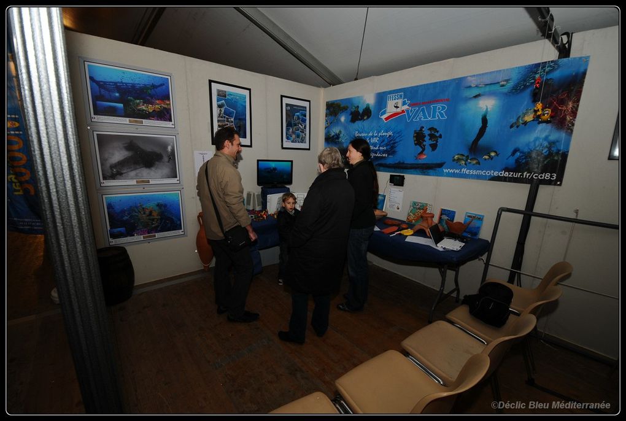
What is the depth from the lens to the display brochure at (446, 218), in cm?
314.5
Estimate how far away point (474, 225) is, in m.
2.931
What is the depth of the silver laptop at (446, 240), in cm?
267.4
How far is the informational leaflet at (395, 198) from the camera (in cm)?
364.1
